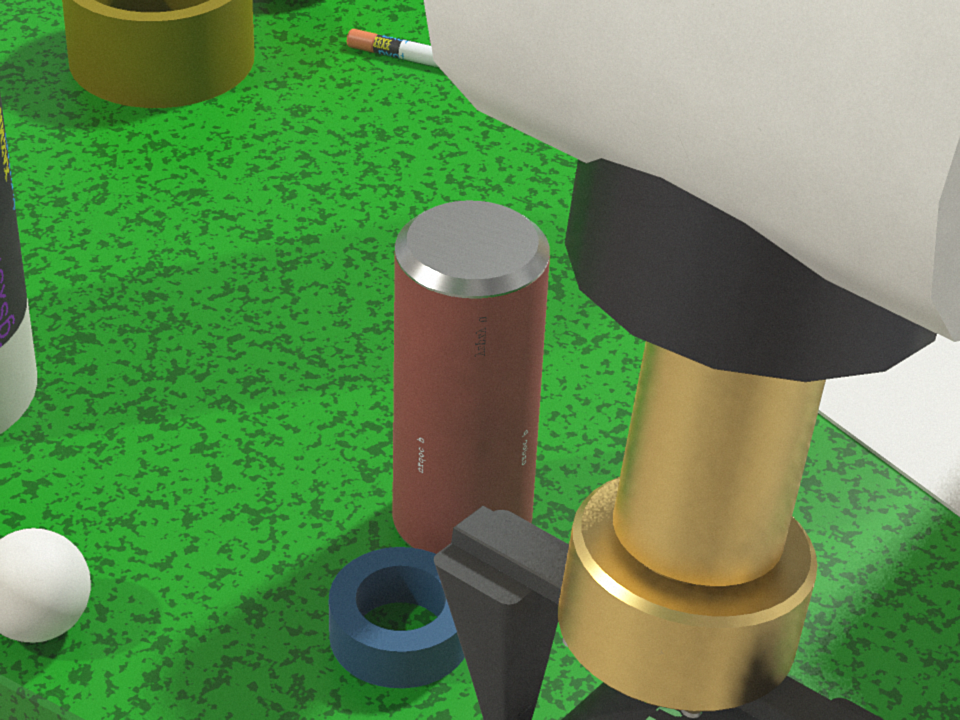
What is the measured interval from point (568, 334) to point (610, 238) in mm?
471

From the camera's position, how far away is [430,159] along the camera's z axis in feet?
3.273

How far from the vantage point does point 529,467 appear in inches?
30.57

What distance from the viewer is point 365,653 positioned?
2.423ft

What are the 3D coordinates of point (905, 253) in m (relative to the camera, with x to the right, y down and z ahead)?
(0.075, -0.019, 0.373)

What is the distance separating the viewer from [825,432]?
85.8 cm

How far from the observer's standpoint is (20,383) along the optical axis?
0.842 m

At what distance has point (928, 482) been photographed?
834 mm

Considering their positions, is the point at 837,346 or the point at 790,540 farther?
the point at 790,540

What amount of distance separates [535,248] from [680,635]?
0.866 feet

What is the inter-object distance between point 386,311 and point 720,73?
538mm

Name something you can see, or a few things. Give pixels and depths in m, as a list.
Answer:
- ball (40, 585): 0.732 m

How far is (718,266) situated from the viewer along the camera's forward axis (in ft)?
1.357

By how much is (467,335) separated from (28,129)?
37.0 cm

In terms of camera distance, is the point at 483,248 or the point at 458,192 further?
the point at 458,192

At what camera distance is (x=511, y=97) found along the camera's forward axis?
0.423 m

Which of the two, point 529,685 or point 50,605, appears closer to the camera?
point 529,685

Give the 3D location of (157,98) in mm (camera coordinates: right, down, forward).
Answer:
(-155, -125, 1020)
